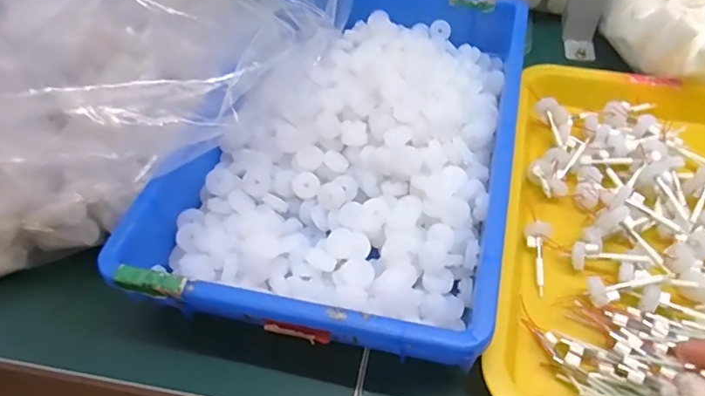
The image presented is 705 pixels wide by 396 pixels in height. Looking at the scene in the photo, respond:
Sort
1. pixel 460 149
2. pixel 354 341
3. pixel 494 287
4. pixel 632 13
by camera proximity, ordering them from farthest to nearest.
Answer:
pixel 632 13 → pixel 460 149 → pixel 354 341 → pixel 494 287

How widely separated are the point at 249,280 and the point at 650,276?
0.271m

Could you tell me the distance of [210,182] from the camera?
395 millimetres

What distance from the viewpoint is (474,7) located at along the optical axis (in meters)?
0.496

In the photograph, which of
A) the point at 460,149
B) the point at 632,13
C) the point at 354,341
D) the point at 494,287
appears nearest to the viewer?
the point at 494,287

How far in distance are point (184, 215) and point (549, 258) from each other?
0.273m

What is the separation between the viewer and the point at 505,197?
1.098ft

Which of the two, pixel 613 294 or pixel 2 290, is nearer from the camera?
pixel 613 294

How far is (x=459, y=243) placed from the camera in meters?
0.342

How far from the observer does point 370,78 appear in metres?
0.408

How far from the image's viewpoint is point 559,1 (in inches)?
21.27

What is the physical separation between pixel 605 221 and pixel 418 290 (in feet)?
0.485

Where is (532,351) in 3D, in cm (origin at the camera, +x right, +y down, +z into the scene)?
(11.9, 10.2, 32.6)

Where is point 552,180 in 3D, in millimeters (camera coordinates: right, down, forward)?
(158, -14, 390)

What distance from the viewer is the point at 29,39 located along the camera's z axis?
15.46 inches

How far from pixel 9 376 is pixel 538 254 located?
4.474 feet

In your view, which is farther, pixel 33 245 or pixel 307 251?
pixel 33 245

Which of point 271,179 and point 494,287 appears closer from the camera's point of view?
point 494,287

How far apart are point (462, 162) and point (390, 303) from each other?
0.407 ft

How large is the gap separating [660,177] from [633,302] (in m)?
0.105

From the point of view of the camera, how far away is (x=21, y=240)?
0.380m

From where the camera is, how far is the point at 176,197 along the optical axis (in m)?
0.379

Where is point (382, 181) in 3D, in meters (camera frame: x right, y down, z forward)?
(0.024, -0.012, 0.389)
